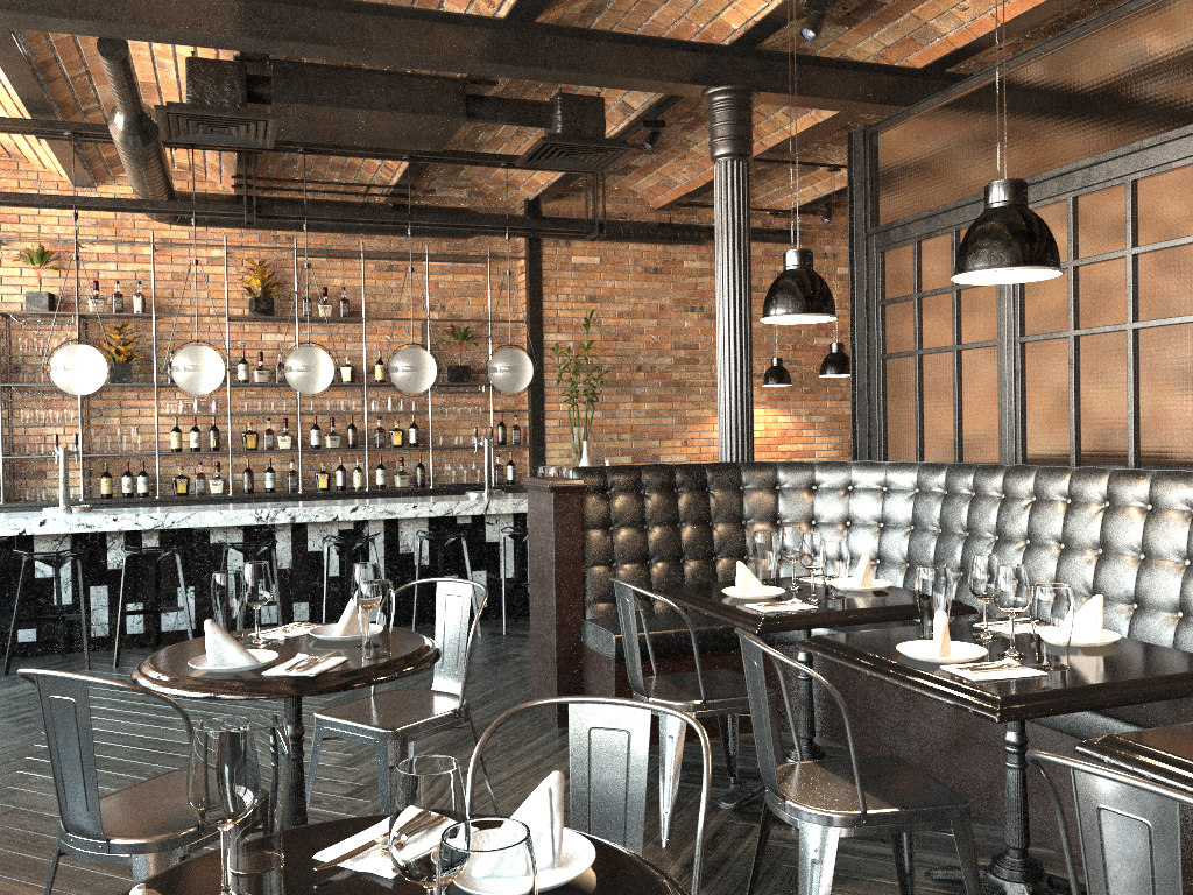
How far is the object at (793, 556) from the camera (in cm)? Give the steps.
Edges: (799, 525), (793, 594)
Physical span ≈ 26.8 cm
Span in the image = √((799 − 793)² + (594 − 525)²) = 69 px
Focal length ≈ 1030 px
Depth = focal length × physical span / span in the image = 1030 × 26.8 / 69 = 400.1 cm
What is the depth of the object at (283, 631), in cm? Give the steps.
Edges: (254, 637), (318, 624)
Physical span ≈ 20.5 cm
Span in the image = √((318 − 254)² + (637 − 624)²) = 65 px
Depth = focal length × physical span / span in the image = 1030 × 20.5 / 65 = 324.8 cm
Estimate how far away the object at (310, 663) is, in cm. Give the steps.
Edges: (262, 676), (347, 658)
Physical span ≈ 23.4 cm
Span in the image = √((347 − 262)² + (676 − 658)²) = 87 px
Depth = focal length × physical span / span in the image = 1030 × 23.4 / 87 = 277.0 cm
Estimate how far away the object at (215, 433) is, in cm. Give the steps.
Edges: (212, 419), (213, 451)
Physical span ≈ 27.0 cm
Span in the image = √((213 − 212)² + (451 − 419)²) = 32 px
Depth = focal length × physical span / span in the image = 1030 × 27.0 / 32 = 869.1 cm
